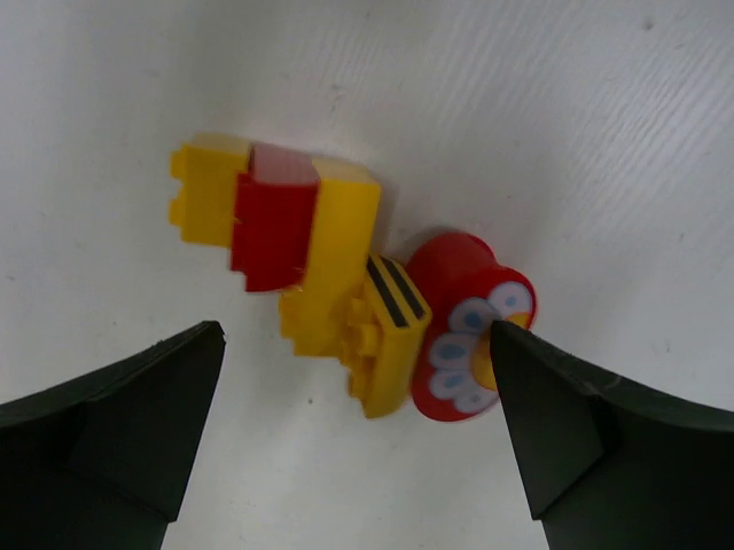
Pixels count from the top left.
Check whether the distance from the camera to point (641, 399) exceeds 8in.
No.
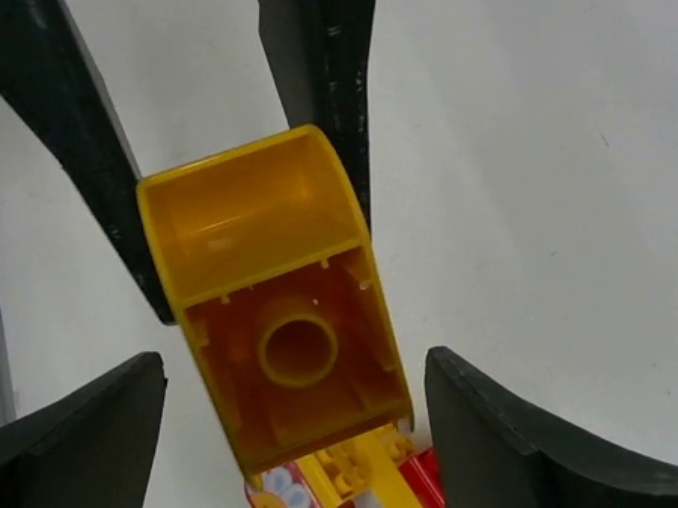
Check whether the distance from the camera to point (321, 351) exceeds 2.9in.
Yes.
